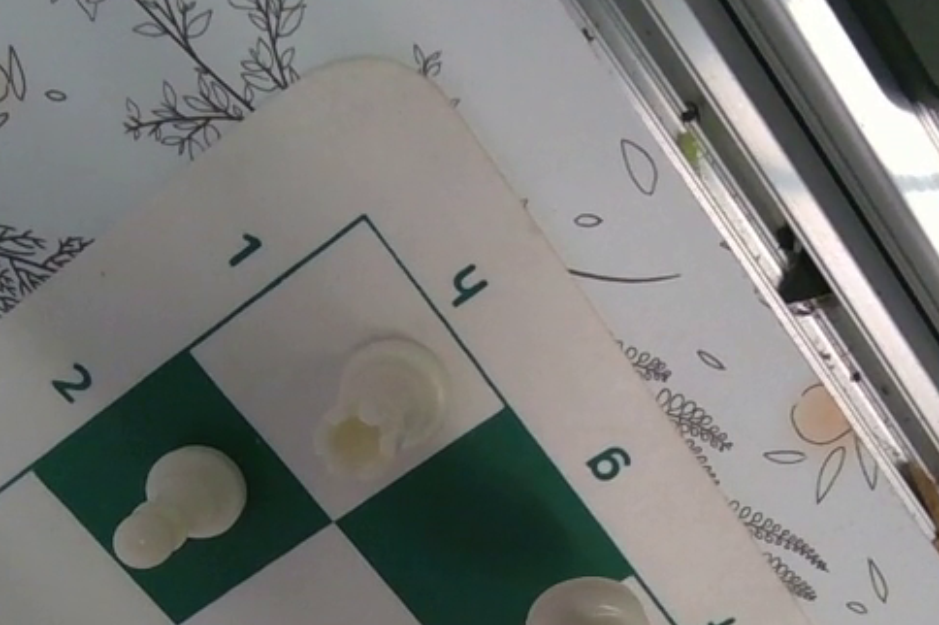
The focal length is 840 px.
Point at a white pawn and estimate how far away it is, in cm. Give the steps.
Location: (189, 509)
Edges: (115, 533), (240, 469)
Apparent span = √((240 − 115)² + (533 − 469)²) = 140 px
Physical span ≈ 2.2 cm
Depth = focal length × physical span ÷ apparent span = 840 × 2.2 ÷ 140 = 13.2 cm
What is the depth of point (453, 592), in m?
0.148
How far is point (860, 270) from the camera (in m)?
0.142
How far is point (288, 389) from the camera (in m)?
0.138
